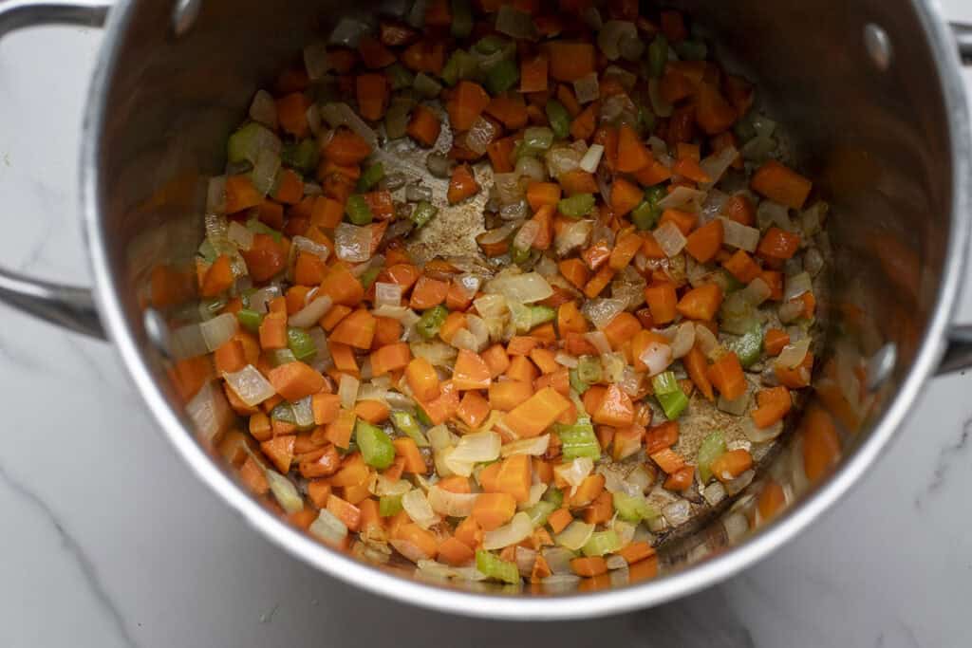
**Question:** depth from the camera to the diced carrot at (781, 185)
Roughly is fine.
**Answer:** 42 centimetres

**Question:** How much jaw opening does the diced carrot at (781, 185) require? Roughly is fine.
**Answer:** 1 centimetre

